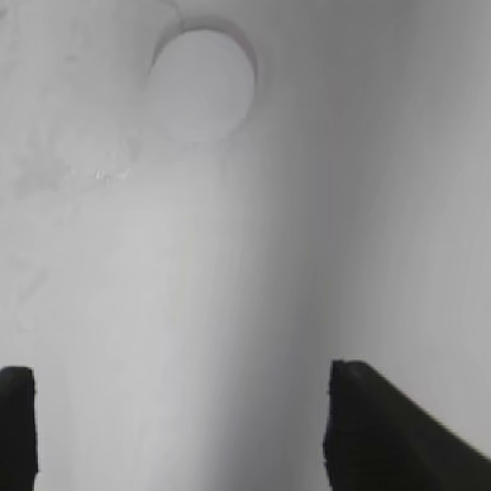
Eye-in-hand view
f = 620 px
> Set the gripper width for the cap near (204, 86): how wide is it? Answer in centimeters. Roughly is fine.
My estimate is 4 cm.
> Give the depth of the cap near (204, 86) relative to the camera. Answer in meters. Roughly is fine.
0.23 m.
